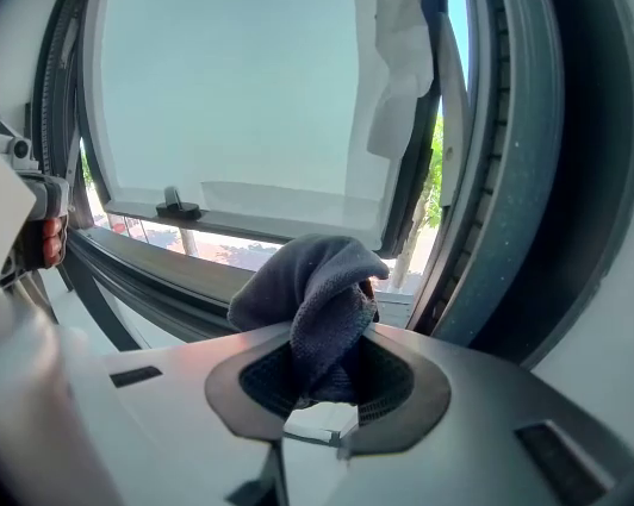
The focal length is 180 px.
[request] Which of pixel column 325, row 282 and pixel column 228, row 225 is at the greater distance from the camera? Reply in plain English.
[reply] In this photo, of pixel column 325, row 282 and pixel column 228, row 225, the more distant one is pixel column 228, row 225.
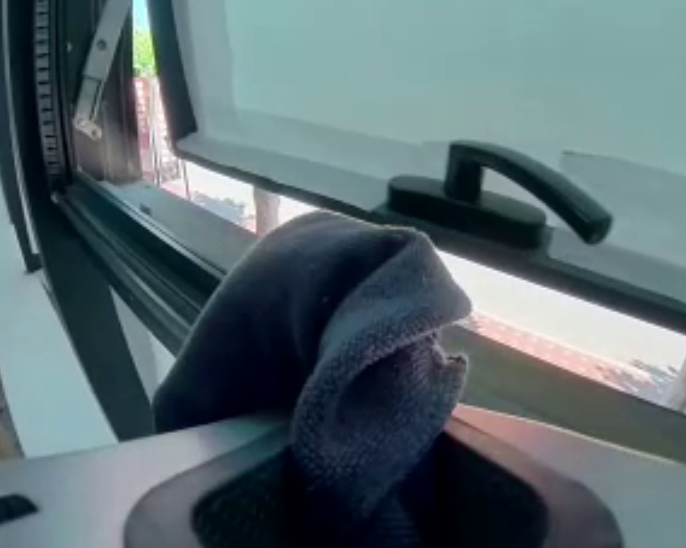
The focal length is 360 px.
[request] Which of pixel column 675, row 276 and pixel column 211, row 433 is at the greater distance from the camera? Reply in plain English.
[reply] In this photo, of pixel column 675, row 276 and pixel column 211, row 433, the more distant one is pixel column 675, row 276.
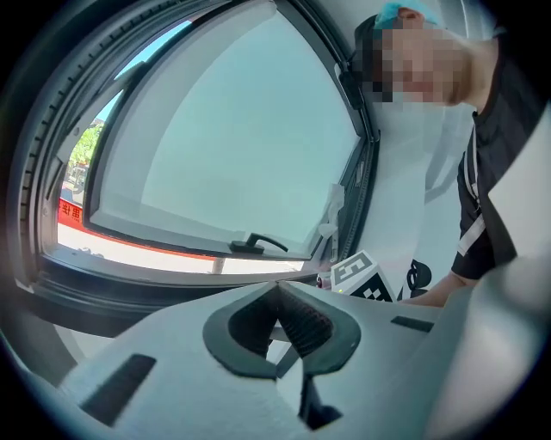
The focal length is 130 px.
[request] Which of pixel column 309, row 310 and pixel column 368, row 233 is at the greater distance from the camera? Reply in plain English.
[reply] In this photo, of pixel column 309, row 310 and pixel column 368, row 233, the more distant one is pixel column 368, row 233.
